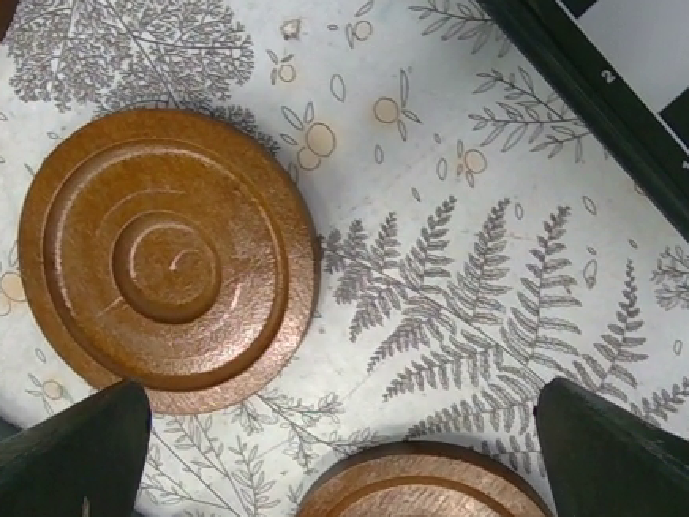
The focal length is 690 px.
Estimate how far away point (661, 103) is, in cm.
19.5
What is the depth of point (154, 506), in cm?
27.9
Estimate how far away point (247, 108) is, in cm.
23.3
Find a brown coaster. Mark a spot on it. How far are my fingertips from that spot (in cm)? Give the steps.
Where the fingertips would meet: at (342, 392), depth ≈ 14.9 cm
Brown coaster: at (165, 230), depth ≈ 24.1 cm
Ahead = object depth - fingertip depth = 24.1 - 14.9 = 9.2 cm
Right of the fingertips ≈ -6.3 cm
Down from the fingertips ≈ -4.6 cm
Total distance = √(ahead² + right² + down²) = √(9.2² + (-6.3)² + (-4.6)²) = 12.1 cm
